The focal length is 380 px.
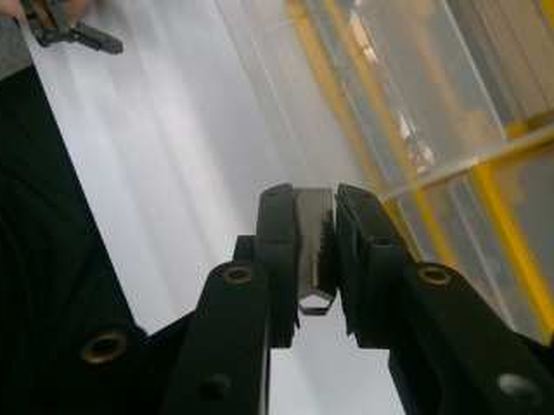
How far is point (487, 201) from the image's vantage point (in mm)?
215

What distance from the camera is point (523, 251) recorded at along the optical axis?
208 millimetres

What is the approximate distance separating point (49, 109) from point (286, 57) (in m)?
0.32

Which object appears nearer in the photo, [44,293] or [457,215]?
[457,215]

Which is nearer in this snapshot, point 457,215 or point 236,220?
point 457,215

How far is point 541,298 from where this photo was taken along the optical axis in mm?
206

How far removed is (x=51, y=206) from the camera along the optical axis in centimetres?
48.7

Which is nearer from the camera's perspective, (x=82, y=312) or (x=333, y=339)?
(x=333, y=339)

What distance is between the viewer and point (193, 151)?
1.410ft

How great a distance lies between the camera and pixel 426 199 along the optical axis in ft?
0.99

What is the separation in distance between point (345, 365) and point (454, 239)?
205 millimetres

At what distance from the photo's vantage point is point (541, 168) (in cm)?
17.5

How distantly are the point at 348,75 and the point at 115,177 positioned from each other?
0.28m

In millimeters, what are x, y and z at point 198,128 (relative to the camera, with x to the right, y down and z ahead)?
(-90, -90, 432)

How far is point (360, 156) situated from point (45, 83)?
0.37 meters

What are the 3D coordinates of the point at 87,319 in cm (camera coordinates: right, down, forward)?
(-24.1, 14.2, 48.3)

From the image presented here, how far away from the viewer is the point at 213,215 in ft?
1.39
